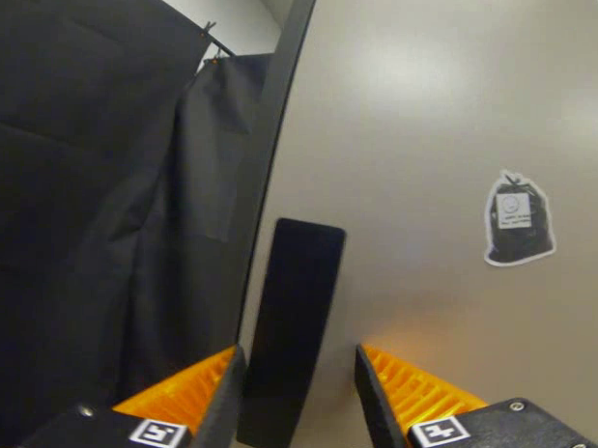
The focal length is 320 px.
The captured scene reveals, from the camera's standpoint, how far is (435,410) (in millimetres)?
80

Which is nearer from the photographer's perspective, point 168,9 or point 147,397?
point 147,397

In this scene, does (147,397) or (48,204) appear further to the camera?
(48,204)

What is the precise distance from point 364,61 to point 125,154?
949 mm

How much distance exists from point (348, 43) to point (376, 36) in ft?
0.066

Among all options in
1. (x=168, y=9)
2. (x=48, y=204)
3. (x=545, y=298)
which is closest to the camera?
(x=545, y=298)

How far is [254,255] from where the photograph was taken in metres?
0.171

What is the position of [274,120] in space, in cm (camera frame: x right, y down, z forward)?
(-1.5, -7.2, 17.9)

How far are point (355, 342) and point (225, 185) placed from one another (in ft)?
2.864

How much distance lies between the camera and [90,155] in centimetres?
77.8

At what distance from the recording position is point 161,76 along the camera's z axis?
0.976m

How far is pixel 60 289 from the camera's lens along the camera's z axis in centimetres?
69.0

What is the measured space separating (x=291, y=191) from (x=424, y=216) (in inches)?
2.91

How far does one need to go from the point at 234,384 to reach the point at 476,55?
248 millimetres

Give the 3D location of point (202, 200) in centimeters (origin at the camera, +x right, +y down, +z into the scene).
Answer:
(-29.9, -8.1, 92.3)

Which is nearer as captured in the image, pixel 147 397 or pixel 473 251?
pixel 147 397

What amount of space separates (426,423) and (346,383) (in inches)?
3.70

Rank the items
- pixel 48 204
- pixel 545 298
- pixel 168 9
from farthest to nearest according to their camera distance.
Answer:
pixel 168 9 → pixel 48 204 → pixel 545 298

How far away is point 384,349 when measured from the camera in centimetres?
15.0

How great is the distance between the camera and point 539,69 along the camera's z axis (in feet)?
0.424

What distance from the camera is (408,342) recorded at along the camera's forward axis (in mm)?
147

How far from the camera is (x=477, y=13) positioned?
141mm

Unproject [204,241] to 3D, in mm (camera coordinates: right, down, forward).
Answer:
(-285, 63, 900)
